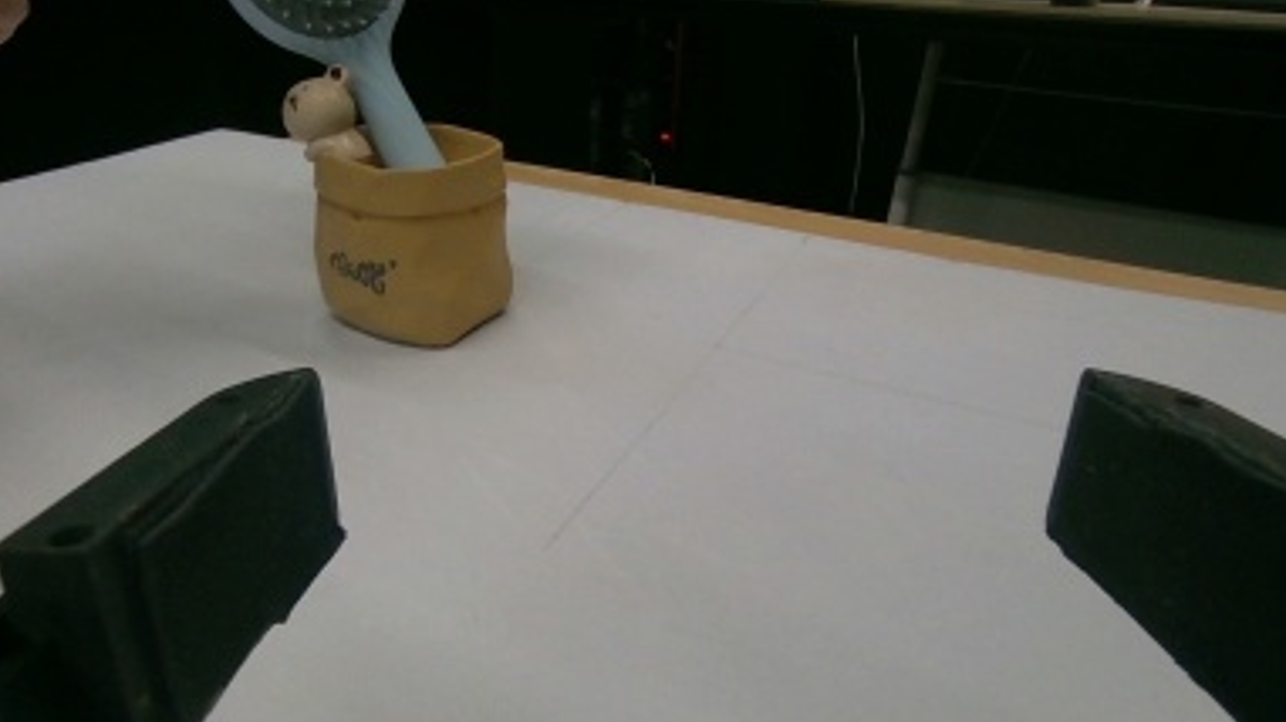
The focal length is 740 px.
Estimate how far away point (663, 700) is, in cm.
17.2
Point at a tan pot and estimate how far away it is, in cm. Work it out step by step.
Position in the image: (410, 231)
Opposite edges: (315, 244), (503, 231)
Span in pixels = √((503 - 315)² + (244 - 231)²) = 188 px
True span ≈ 7.9 cm
Distance = focal length · true span / span in pixels = 740 · 7.9 / 188 = 31.1 cm
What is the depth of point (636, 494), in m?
0.234
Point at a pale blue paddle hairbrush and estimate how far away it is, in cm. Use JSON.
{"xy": [325, 11], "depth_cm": 28.1}
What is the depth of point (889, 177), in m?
1.628
